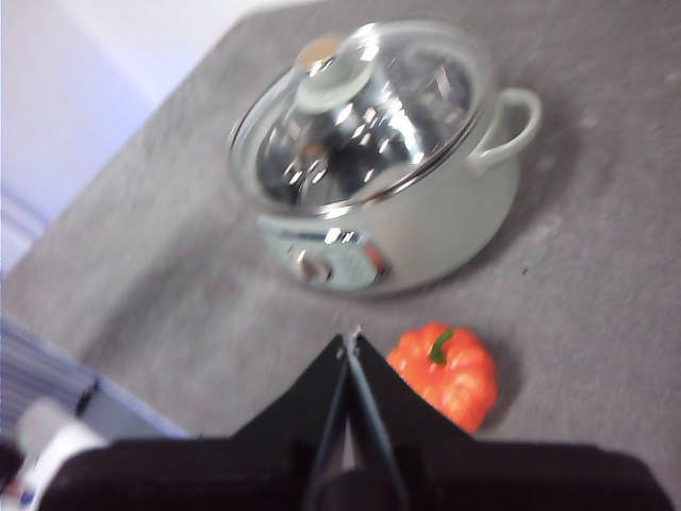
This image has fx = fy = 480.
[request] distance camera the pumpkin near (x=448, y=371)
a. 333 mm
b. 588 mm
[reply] a
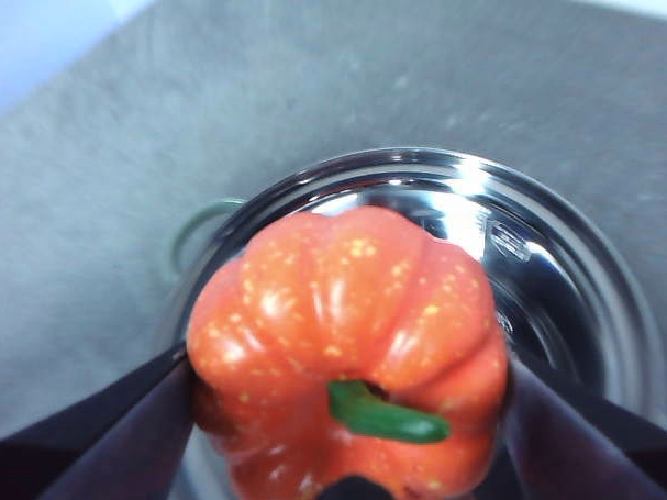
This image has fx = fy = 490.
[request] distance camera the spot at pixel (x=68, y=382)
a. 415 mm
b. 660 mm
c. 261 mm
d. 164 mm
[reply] a
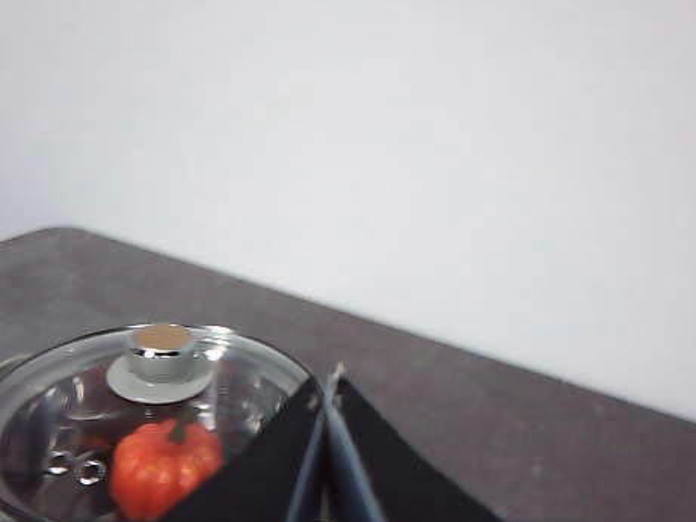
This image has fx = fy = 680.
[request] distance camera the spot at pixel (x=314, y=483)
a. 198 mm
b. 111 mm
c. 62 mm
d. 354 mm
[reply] b
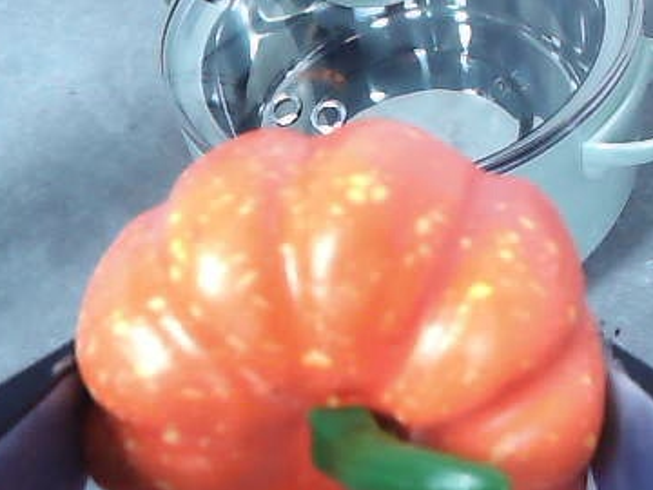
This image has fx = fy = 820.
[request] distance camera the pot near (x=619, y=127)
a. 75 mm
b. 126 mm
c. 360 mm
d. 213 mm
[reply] c
